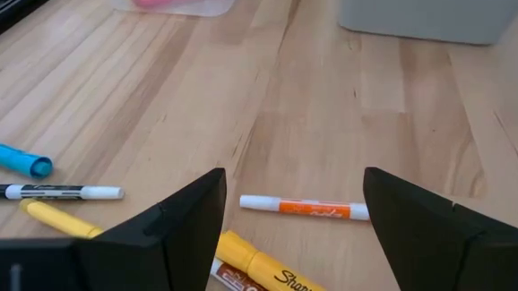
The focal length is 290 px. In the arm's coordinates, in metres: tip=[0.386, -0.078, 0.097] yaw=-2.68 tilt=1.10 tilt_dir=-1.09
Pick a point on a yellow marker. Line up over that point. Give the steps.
Yellow marker: at (250, 264)
Spot straight below the gripper: (292, 270)
Gap right in the picture ≈ -0.025 m
Gap up in the picture ≈ -0.001 m
Picture right, in the arm's axes = (cos(yaw), sin(yaw)) = (cos(-2.68), sin(-2.68)) = (-0.895, -0.445)
Picture up, in the arm's axes = (-sin(yaw), cos(yaw)) = (0.445, -0.895)
Move = gap right × picture right + gap up × picture up = -0.025 × (-0.895, -0.445) + (-0.001) × (0.445, -0.895) = (0.022, 0.012) m
New position = tip + move = (0.386, -0.078) + (0.022, 0.012) = (0.408, -0.066) m
Length of the move = √(0.022² + 0.012²) = 0.025 m
Lined up before moving (within 0.02 m)? 0.025 ≥ 0.02, so no
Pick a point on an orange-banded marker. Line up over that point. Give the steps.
Orange-banded marker: at (306, 208)
Spot straight below the gripper: (292, 270)
Gap right in the picture ≈ 0.012 m
Gap up in the picture ≈ 0.038 m
Picture right, in the arm's axes = (cos(yaw), sin(yaw)) = (cos(-2.68), sin(-2.68)) = (-0.895, -0.445)
Picture up, in the arm's axes = (-sin(yaw), cos(yaw)) = (0.445, -0.895)
Move = gap right × picture right + gap up × picture up = 0.012 × (-0.895, -0.445) + 0.038 × (0.445, -0.895) = (0.006, -0.039) m
New position = tip + move = (0.386, -0.078) + (0.006, -0.039) = (0.392, -0.117) m
Length of the move = √(0.006² + (-0.039)²) = 0.039 m
Lined up before moving (within 0.02 m)? 0.039 ≥ 0.02, so no
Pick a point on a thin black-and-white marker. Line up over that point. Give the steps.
Thin black-and-white marker: at (55, 192)
Spot straight below the gripper: (292, 270)
Gap right in the picture ≈ -0.177 m
Gap up in the picture ≈ 0.055 m
Picture right, in the arm's axes = (cos(yaw), sin(yaw)) = (cos(-2.68), sin(-2.68)) = (-0.895, -0.445)
Picture up, in the arm's axes = (-sin(yaw), cos(yaw)) = (0.445, -0.895)
Move = gap right × picture right + gap up × picture up = -0.177 × (-0.895, -0.445) + 0.055 × (0.445, -0.895) = (0.183, 0.030) m
New position = tip + move = (0.386, -0.078) + (0.183, 0.030) = (0.569, -0.048) m
Length of the move = √(0.183² + 0.030²) = 0.185 m
Lined up before moving (within 0.02 m)? 0.185 ≥ 0.02, so no
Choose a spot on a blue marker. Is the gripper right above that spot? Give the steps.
Blue marker: at (14, 158)
Spot straight below the gripper: (292, 270)
Gap right in the picture ≈ -0.221 m
Gap up in the picture ≈ 0.082 m
Picture right, in the arm's axes = (cos(yaw), sin(yaw)) = (cos(-2.68), sin(-2.68)) = (-0.895, -0.445)
Picture up, in the arm's axes = (-sin(yaw), cos(yaw)) = (0.445, -0.895)
Move = gap right × picture right + gap up × picture up = -0.221 × (-0.895, -0.445) + 0.082 × (0.445, -0.895) = (0.234, 0.025) m
New position = tip + move = (0.386, -0.078) + (0.234, 0.025) = (0.620, -0.053) m
Length of the move = √(0.234² + 0.025²) = 0.235 m
Lined up (within 0.02 m)? 0.235 ≥ 0.02, so no
